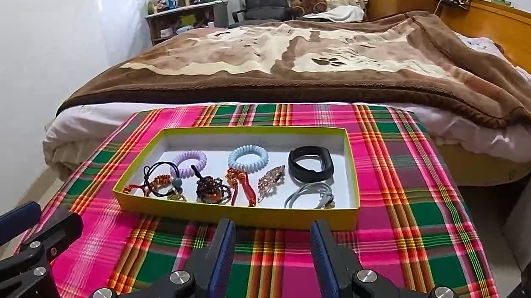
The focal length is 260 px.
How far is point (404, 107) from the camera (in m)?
0.55
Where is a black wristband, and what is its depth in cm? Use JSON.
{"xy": [309, 176], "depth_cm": 30.1}
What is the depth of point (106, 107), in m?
0.64
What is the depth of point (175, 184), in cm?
30.7
